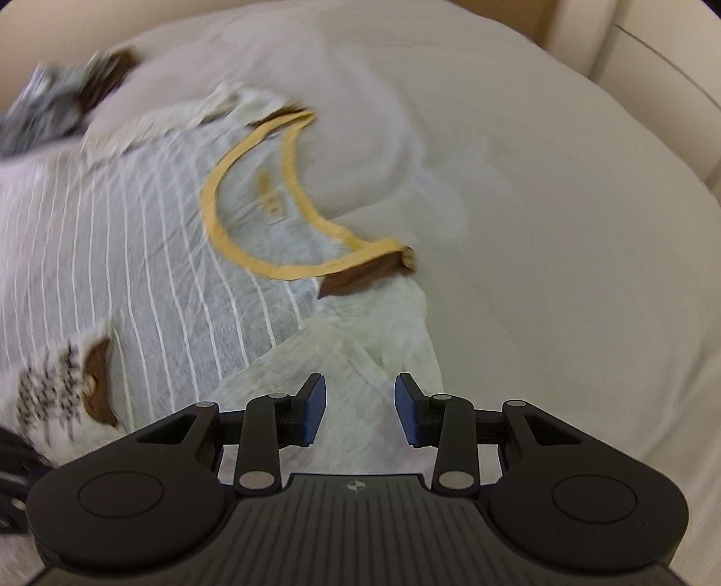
Which sits further from the lens, the point at (301,257) or the point at (439,25)?
Answer:
the point at (439,25)
Which sits further from the lens, the point at (513,426) or the point at (267,279)?
Answer:
the point at (267,279)
Which sits further from the lens, the point at (492,299) or the point at (377,43)?
Answer:
the point at (377,43)
If you stretched a string from the point at (105,394) straight to the point at (439,25), how long would it be? Give it in millimeters.
Answer:
857 millimeters
